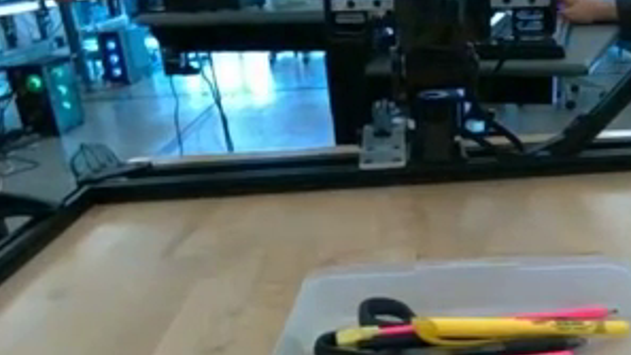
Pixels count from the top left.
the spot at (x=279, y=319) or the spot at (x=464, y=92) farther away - the spot at (x=464, y=92)
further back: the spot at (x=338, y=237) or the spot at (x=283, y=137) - the spot at (x=283, y=137)
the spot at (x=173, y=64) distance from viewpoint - 1344 mm
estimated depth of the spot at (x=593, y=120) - 705 mm
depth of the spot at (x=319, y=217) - 667 mm
